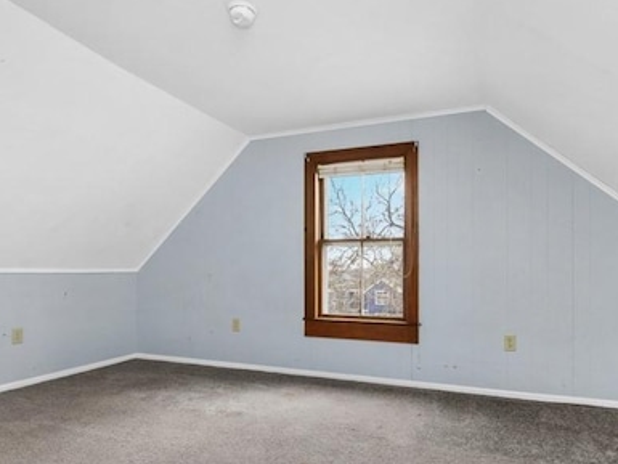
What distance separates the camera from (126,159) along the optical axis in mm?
3408

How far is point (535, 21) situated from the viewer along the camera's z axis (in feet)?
5.86

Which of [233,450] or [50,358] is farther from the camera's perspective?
[50,358]

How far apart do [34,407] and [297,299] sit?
1967 millimetres

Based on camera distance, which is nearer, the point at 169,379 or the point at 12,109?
the point at 12,109

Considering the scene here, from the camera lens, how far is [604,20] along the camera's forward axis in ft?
4.81

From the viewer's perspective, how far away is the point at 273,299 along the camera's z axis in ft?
12.8

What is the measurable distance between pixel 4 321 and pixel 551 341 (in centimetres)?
395

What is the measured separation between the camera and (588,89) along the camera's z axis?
6.39 ft

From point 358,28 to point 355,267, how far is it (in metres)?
1.99

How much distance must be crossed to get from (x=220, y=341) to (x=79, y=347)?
119 centimetres

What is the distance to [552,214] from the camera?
3033 millimetres

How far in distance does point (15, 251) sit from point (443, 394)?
10.8 ft

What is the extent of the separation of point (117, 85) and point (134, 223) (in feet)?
5.05

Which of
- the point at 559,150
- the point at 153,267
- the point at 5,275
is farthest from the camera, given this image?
the point at 153,267

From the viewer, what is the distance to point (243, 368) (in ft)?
13.0

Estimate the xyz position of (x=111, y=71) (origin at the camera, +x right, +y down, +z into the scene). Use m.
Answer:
(-1.12, -0.90, 2.72)

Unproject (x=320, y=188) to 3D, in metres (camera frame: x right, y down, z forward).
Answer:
(0.10, -0.35, 3.86)

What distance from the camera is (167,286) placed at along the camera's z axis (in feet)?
14.5

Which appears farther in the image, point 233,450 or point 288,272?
point 288,272

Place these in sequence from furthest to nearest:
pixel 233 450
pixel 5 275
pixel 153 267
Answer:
pixel 153 267 → pixel 5 275 → pixel 233 450

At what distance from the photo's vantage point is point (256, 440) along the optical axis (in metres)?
2.33

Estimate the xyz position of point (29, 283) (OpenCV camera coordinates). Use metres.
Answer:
(-2.19, 0.42, 3.66)
